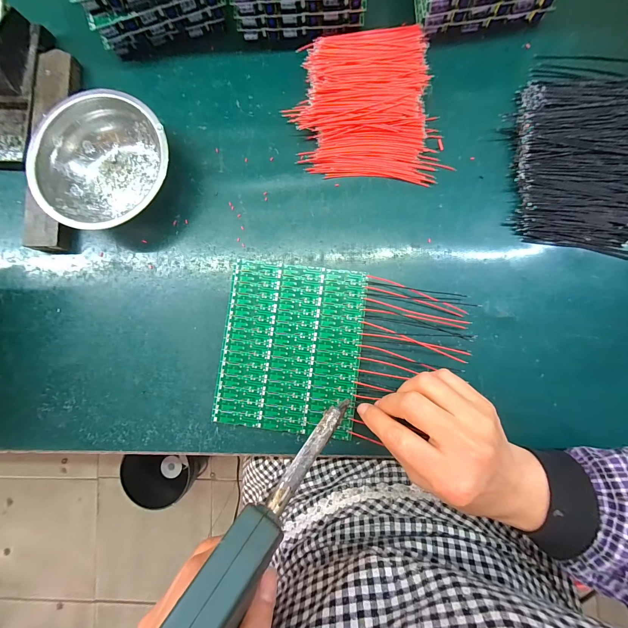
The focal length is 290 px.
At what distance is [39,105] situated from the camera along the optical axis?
0.291 m

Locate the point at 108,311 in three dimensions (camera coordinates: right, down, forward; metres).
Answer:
(-0.205, -0.002, 0.290)

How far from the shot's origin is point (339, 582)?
22.2cm

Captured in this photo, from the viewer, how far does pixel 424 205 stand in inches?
11.04

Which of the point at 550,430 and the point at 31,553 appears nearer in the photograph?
the point at 550,430

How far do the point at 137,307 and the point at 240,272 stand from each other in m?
0.113

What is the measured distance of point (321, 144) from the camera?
28.6cm

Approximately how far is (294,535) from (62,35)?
1.971 ft

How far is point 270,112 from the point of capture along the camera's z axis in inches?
11.76

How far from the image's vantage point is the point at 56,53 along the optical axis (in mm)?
290

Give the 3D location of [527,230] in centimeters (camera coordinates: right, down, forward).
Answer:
(19.6, -7.6, 26.7)

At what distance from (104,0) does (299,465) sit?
431 millimetres

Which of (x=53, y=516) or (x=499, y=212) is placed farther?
(x=53, y=516)

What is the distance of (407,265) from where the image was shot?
0.278 m

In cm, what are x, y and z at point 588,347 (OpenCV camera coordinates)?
(24.6, 3.0, 26.0)

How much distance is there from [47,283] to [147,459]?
729mm

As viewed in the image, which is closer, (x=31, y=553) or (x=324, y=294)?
(x=324, y=294)

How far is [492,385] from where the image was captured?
0.862ft

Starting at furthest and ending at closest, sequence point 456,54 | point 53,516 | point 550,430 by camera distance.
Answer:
1. point 53,516
2. point 456,54
3. point 550,430

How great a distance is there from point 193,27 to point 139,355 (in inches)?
13.22

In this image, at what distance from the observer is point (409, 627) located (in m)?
0.176

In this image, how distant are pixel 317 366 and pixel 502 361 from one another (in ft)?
0.553

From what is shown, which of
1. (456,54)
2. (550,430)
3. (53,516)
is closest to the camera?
(550,430)
